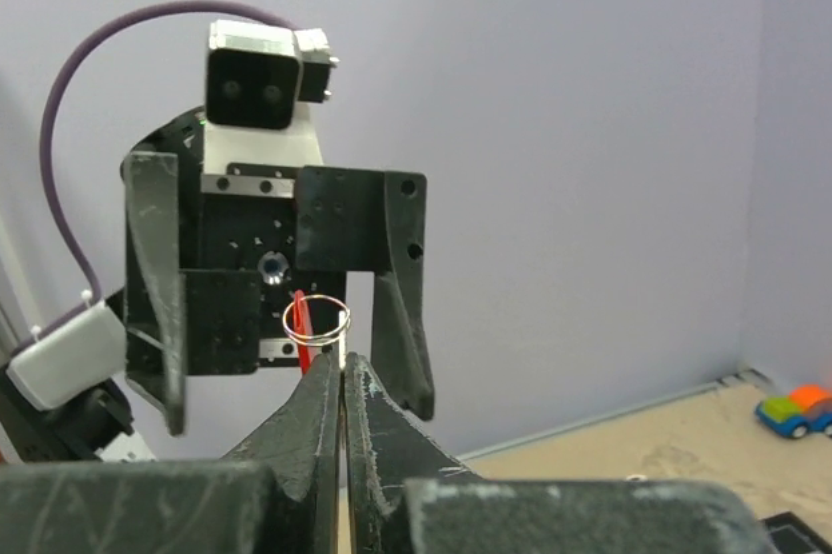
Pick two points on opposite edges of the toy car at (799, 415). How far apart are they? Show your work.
True span ≈ 6.5 cm
Endpoints: (797, 388), (801, 437)
Span in pixels = √((801 − 797)² + (437 − 388)²) = 49 px
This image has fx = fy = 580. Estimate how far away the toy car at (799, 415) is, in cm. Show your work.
Depth = focal length × true span / span in pixels = 580 × 6.5 / 49 = 76.9 cm
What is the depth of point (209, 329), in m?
0.266
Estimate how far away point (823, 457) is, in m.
0.728
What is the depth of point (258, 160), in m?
0.280
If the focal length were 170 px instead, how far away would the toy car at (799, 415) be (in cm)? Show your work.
Depth = focal length × true span / span in pixels = 170 × 6.5 / 49 = 22.6 cm
